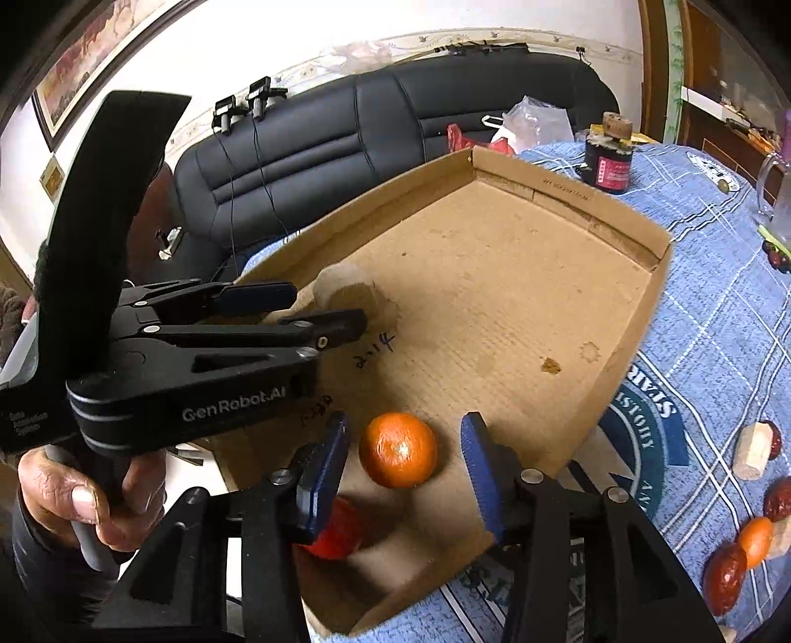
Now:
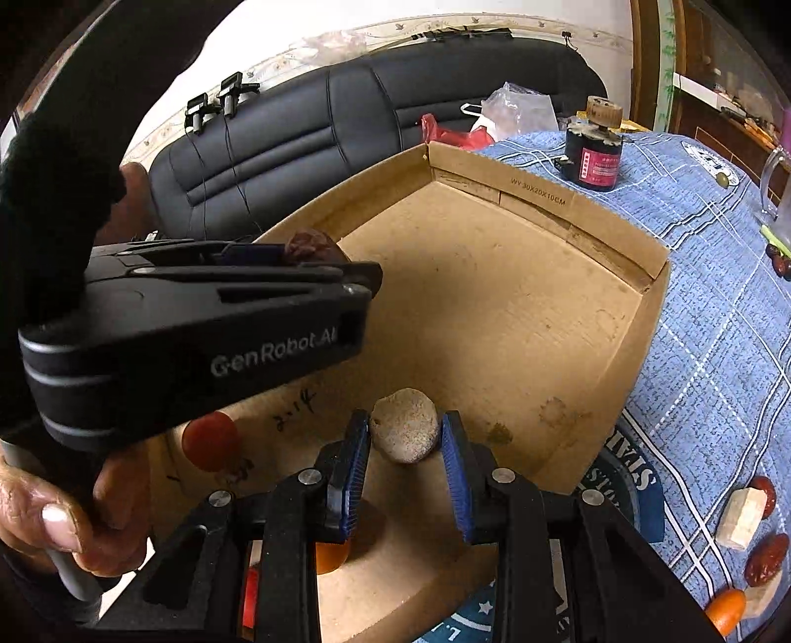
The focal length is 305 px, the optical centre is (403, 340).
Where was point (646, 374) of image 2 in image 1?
[659, 331]
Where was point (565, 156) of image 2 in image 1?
[584, 163]
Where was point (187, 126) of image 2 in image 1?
[214, 126]
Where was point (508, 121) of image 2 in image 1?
[528, 134]
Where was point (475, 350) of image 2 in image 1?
[525, 305]
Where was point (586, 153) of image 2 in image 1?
[602, 160]
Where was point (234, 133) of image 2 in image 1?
[262, 135]
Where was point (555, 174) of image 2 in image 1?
[577, 178]
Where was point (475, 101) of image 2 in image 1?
[495, 113]
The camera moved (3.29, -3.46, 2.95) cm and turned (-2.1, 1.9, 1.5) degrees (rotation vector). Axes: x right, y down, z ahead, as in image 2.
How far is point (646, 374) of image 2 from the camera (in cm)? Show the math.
Same point in image 1: (659, 331)
Lens distortion: too large to triangulate
Estimated depth ≈ 12.7 cm
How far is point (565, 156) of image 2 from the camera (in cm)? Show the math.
Same point in image 1: (584, 163)
Lens distortion: too large to triangulate
Estimated depth ≈ 21.5 cm
